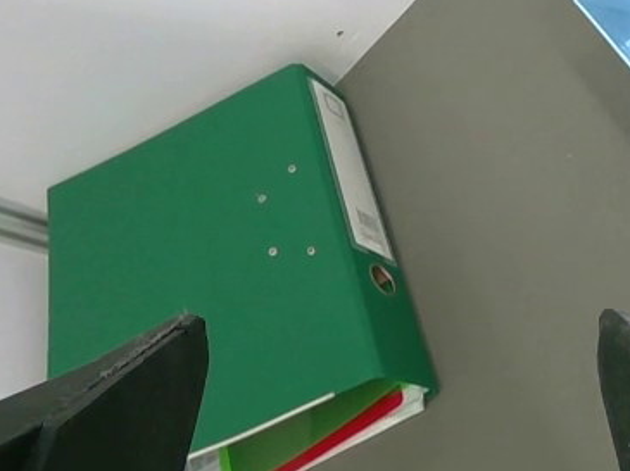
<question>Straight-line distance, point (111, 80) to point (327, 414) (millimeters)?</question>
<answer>approx. 352 millimeters</answer>
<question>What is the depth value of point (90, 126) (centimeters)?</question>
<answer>approx. 65.9 centimeters</answer>
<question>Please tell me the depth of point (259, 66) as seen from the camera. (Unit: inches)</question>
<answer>approx. 26.0 inches</answer>
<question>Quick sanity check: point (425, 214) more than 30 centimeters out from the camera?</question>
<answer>yep</answer>
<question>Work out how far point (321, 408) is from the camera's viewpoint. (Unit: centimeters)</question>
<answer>approx. 56.0 centimeters</answer>
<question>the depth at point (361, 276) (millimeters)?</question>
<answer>approx. 496 millimeters</answer>
